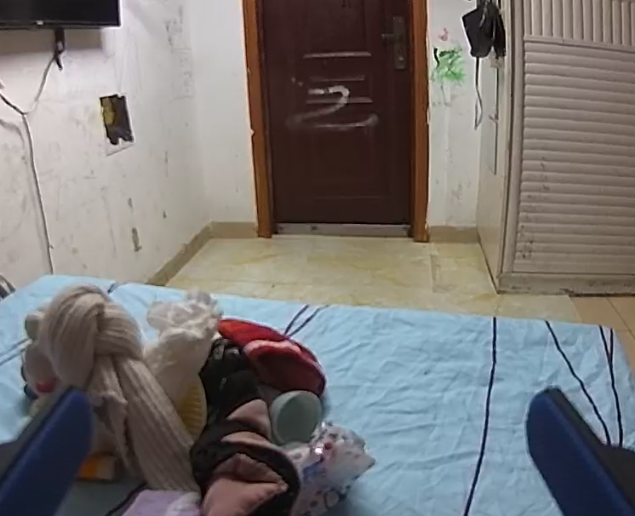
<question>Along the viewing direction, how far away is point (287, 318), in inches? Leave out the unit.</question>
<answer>17.6</answer>
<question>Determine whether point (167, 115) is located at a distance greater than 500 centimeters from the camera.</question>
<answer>No.</answer>
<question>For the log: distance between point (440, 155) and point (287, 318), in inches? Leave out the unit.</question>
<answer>89.1</answer>
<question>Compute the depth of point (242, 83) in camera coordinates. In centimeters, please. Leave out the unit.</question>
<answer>255.3</answer>
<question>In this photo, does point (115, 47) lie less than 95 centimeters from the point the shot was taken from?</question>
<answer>No.</answer>
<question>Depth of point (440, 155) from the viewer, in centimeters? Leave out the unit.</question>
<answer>254.2</answer>
